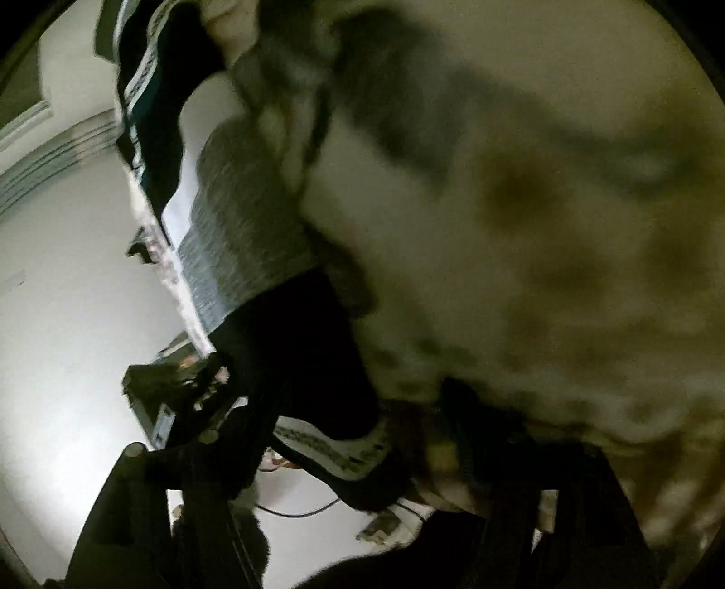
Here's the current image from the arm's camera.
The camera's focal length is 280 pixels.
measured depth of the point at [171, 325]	1.6 metres.
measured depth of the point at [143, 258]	1.4 metres.
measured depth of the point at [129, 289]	1.4 metres.
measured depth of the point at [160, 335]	1.5 metres.
